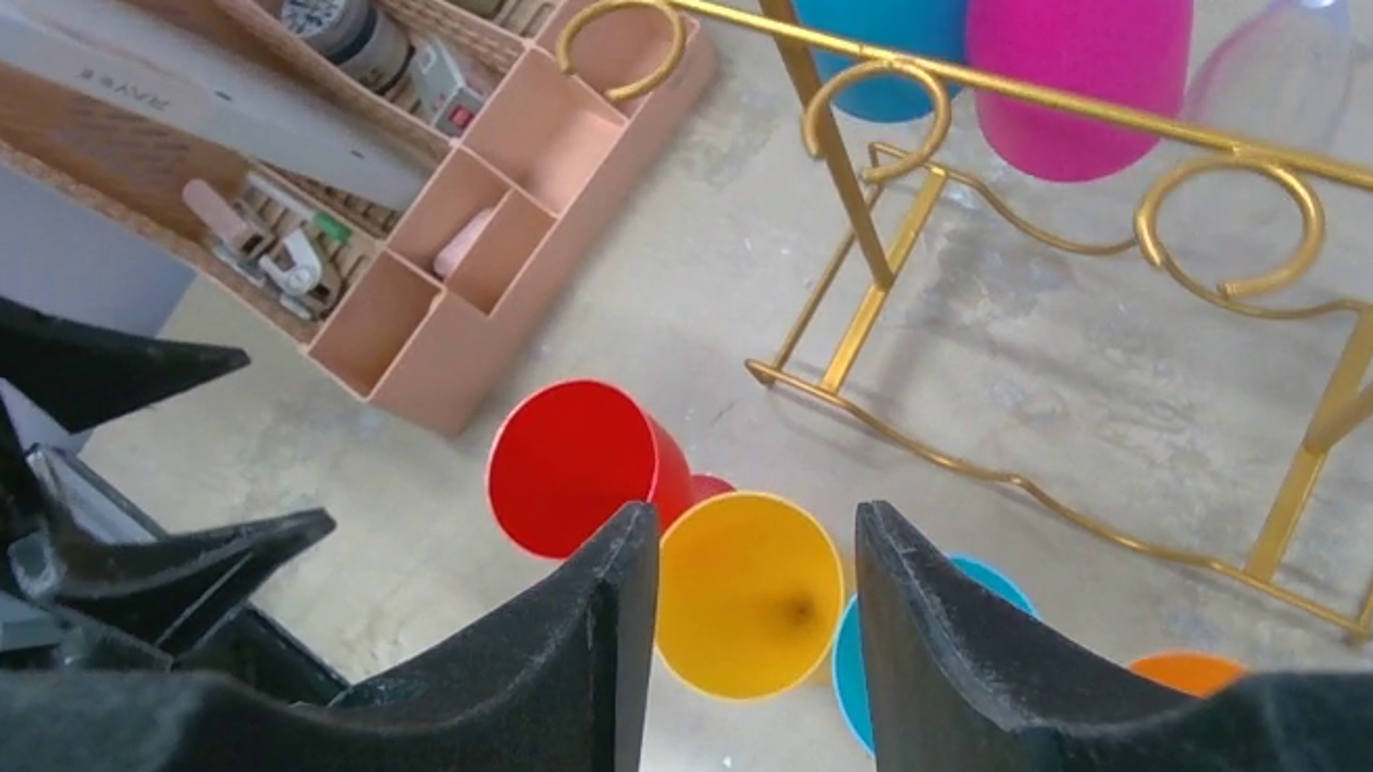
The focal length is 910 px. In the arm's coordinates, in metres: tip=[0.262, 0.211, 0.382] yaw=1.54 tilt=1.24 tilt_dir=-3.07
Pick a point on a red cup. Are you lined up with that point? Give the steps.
Red cup: at (585, 460)
Where the gripper would land if lowered vertically: (956, 663)
Error right in the image ≈ -0.167 m
Error up in the image ≈ 0.096 m
Image right, in the arm's axes = (cos(yaw), sin(yaw)) = (cos(1.54), sin(1.54)) = (0.031, 1.000)
Image up, in the arm's axes = (-sin(yaw), cos(yaw)) = (-1.000, 0.031)
Move = error right · image right + error up · image up = -0.167 · (0.031, 1.000) + 0.096 · (-1.000, 0.031) = (-0.101, -0.164) m
Target = tip + move = (0.262, 0.211) + (-0.101, -0.164) = (0.161, 0.047) m
Length of the move = √((-0.101)² + (-0.164)²) = 0.193 m
Lined up (within 0.02 m)? 0.193 ≥ 0.02, so no
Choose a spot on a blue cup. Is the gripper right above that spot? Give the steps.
Blue cup: at (844, 700)
Where the gripper would land if lowered vertically: (956, 663)
Error right in the image ≈ -0.029 m
Error up in the image ≈ -0.023 m
Image right, in the arm's axes = (cos(yaw), sin(yaw)) = (cos(1.54), sin(1.54)) = (0.031, 1.000)
Image up, in the arm's axes = (-sin(yaw), cos(yaw)) = (-1.000, 0.031)
Move = error right · image right + error up · image up = -0.029 · (0.031, 1.000) + (-0.023) · (-1.000, 0.031) = (0.022, -0.030) m
Target = tip + move = (0.262, 0.211) + (0.022, -0.030) = (0.284, 0.181) m
Length of the move = √(0.022² + (-0.030)²) = 0.037 m
Lined up (within 0.02 m)? 0.037 ≥ 0.02, so no
